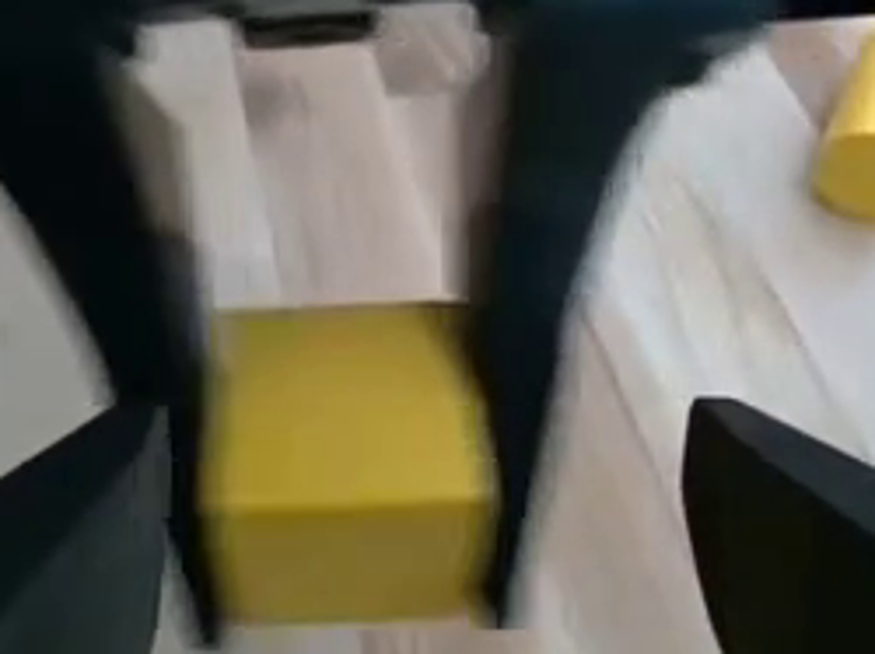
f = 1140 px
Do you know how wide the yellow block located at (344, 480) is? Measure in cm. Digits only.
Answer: 3.2
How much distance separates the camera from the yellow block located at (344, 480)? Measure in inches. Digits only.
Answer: 5.0
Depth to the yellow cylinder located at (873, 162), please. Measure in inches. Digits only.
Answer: 12.3
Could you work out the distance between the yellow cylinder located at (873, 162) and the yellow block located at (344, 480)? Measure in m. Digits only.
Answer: 0.243
